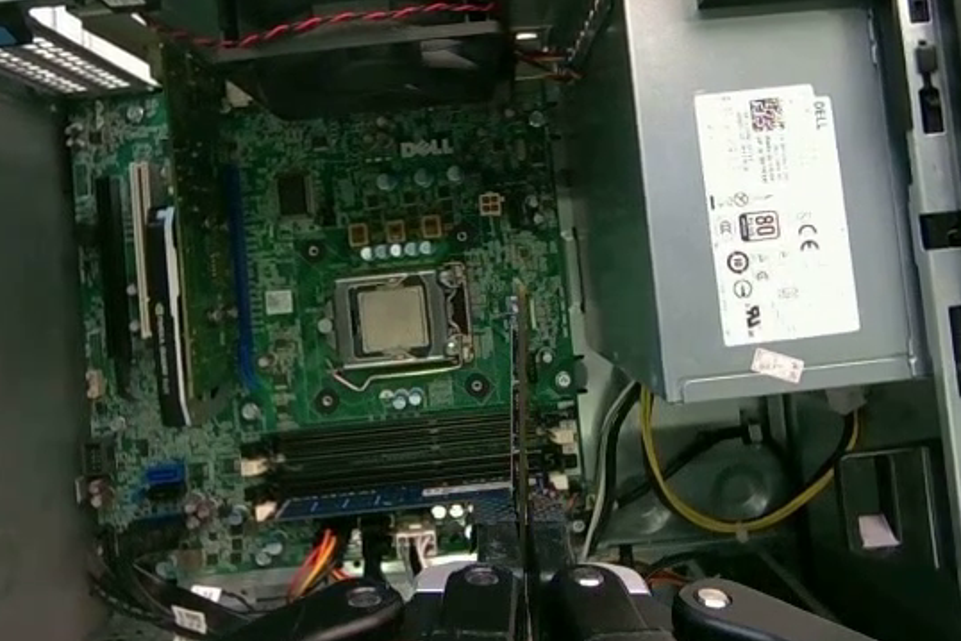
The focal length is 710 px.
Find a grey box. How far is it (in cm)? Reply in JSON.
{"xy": [642, 225], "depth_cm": 22.4}
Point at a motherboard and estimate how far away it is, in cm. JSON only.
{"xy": [308, 291], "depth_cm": 35.5}
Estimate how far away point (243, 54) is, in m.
0.218
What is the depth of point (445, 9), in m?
0.218
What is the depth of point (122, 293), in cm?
34.9
